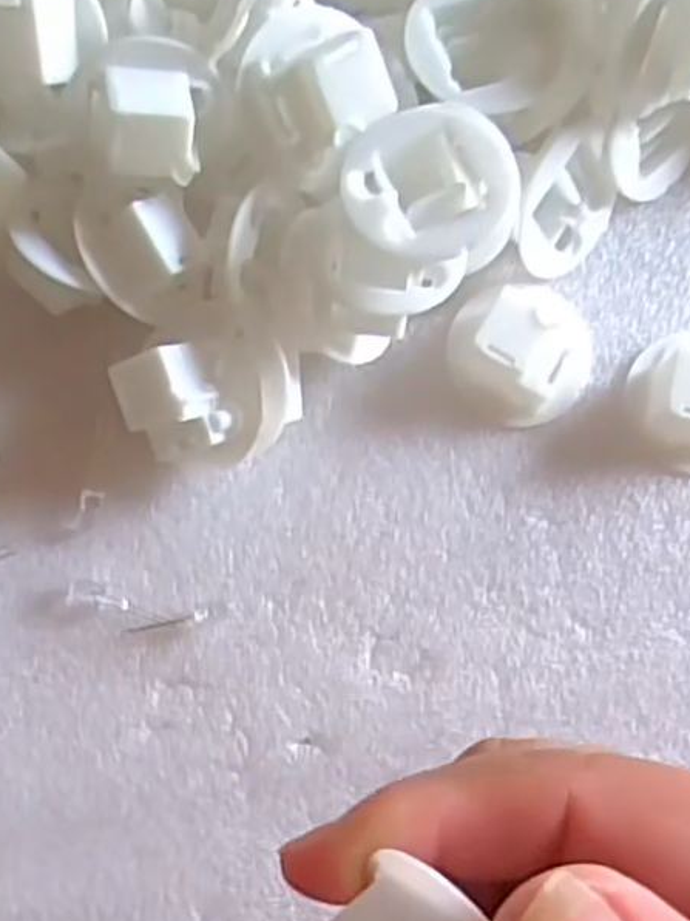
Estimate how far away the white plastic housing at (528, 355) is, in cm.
22.6
